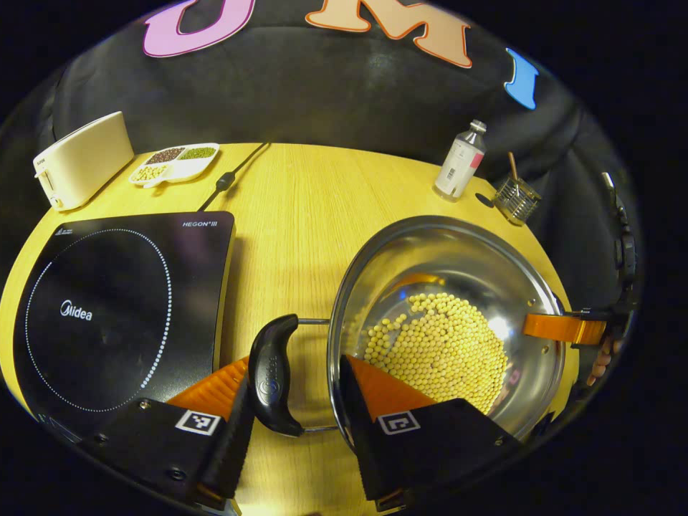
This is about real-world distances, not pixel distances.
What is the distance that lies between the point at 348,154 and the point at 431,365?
1.429 feet

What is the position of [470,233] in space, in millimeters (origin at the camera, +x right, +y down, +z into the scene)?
(125, -27, 199)

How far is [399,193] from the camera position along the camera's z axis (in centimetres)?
36.3

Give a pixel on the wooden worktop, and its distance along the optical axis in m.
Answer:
[286,215], 0.268 m

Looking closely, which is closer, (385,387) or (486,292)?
(385,387)

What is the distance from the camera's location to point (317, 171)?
353 mm

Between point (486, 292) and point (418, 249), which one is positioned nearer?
point (418, 249)

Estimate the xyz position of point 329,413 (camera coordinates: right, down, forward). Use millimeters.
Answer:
(-4, 139, 143)

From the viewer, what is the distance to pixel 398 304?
21.6cm

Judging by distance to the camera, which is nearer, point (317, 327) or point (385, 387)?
point (385, 387)

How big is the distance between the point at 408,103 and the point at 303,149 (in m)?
0.274

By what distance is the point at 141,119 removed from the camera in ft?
0.847

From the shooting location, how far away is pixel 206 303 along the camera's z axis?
5.06 inches

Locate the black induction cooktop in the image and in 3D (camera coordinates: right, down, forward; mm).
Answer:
(121, 301), at (-160, 37, 105)

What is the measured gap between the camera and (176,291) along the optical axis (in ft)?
0.414

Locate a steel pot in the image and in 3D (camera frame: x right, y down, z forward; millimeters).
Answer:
(451,315), at (118, 68, 221)

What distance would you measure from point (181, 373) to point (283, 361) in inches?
2.66

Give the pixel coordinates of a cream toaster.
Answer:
(82,158)

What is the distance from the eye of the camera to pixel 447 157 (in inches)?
13.89

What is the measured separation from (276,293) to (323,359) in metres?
0.079

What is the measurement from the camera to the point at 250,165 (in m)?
0.330
